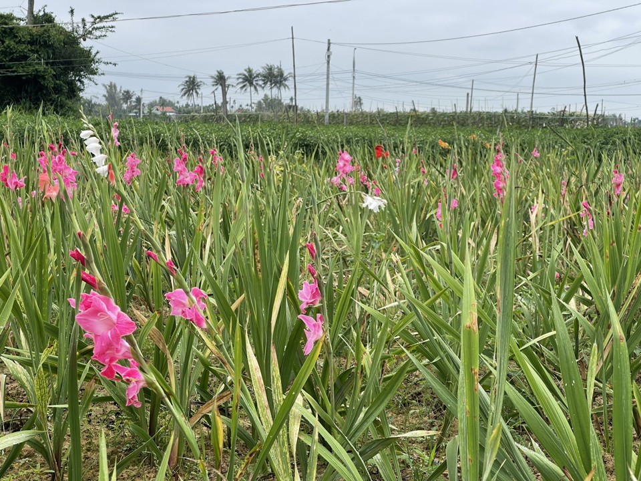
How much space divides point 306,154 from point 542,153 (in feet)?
17.4

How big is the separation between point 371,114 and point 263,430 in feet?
87.9

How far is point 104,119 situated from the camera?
5.92 feet

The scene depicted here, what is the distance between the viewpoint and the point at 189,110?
34688 mm

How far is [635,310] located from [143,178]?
1.48 metres

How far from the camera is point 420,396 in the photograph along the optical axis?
4.43 ft

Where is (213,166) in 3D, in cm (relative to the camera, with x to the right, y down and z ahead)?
(-50, -35, 260)

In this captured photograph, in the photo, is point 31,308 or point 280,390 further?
point 31,308

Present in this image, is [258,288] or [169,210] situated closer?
[258,288]

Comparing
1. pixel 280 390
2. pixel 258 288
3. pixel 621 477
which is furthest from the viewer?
pixel 258 288

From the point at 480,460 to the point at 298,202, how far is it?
1.01 m

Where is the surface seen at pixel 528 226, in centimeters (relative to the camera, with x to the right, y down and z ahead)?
(79, -5, 212)

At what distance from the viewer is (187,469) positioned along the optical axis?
96 cm

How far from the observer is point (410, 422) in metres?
1.19

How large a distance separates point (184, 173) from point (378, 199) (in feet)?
2.59

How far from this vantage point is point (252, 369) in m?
0.60

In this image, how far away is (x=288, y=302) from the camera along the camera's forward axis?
0.97 metres

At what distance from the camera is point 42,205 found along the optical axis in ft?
4.14

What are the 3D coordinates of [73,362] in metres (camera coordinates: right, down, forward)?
(-0.26, 0.13, 0.59)

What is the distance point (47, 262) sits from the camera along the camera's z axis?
996mm

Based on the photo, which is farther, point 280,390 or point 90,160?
point 90,160

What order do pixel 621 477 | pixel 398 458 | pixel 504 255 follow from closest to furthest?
pixel 504 255 < pixel 621 477 < pixel 398 458
